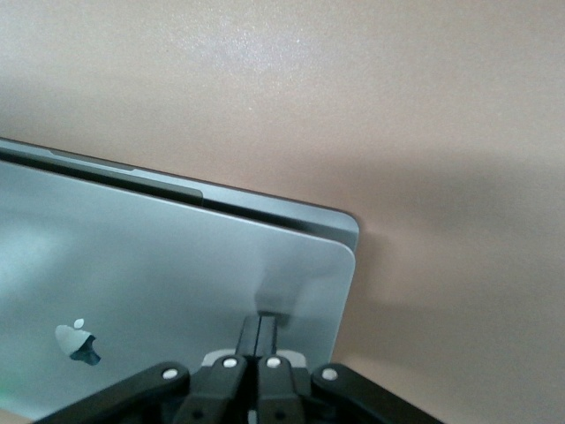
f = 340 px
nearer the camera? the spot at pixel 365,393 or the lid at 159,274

the spot at pixel 365,393

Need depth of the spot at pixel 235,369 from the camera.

~11.4 cm

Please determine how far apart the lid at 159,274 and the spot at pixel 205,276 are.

~2.7 cm

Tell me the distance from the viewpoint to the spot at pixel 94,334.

~20.7 cm

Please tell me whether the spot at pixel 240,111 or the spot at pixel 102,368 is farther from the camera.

the spot at pixel 102,368

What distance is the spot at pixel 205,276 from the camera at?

~18.0 cm

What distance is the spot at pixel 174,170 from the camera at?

~19.1 cm

